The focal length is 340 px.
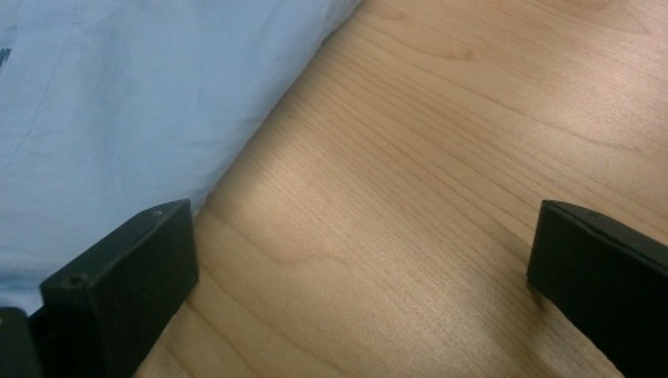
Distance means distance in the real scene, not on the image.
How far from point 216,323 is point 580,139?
0.13m

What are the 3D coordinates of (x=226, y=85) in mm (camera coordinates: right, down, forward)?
(-32, -31, 104)

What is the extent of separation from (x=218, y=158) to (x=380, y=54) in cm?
7.8

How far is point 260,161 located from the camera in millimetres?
112

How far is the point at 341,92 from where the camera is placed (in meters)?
0.13

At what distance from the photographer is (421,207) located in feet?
0.34

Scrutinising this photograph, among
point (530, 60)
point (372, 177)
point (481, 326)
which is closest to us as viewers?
point (481, 326)

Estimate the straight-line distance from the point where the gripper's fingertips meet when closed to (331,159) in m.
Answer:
0.02

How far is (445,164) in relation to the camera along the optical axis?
11.2 cm

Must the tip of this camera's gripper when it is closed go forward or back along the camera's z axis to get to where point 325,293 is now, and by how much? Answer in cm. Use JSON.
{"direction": "back", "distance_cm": 1.9}

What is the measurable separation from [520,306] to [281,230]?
0.07 m

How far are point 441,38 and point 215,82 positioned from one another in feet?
0.30

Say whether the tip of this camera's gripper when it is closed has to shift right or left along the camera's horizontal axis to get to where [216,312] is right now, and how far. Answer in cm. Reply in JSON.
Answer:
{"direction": "left", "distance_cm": 4.0}

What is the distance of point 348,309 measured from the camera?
92 mm

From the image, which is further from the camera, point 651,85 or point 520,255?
point 651,85

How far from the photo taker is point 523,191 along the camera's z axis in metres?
0.11

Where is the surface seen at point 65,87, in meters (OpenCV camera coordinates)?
(-0.090, -0.034, 0.114)

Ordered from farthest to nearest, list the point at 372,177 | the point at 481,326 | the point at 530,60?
the point at 530,60, the point at 372,177, the point at 481,326

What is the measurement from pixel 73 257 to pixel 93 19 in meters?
0.09

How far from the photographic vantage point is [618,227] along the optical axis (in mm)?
67

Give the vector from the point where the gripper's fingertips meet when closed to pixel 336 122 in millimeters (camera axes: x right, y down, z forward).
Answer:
(-8, -30, 8)

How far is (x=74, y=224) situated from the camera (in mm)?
91

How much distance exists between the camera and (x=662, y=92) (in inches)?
4.99

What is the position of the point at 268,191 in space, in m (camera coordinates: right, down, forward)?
(-0.020, 0.001, 0.107)

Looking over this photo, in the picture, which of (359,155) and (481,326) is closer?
(481,326)

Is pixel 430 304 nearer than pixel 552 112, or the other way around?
pixel 430 304

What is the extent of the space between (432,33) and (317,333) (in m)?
0.12
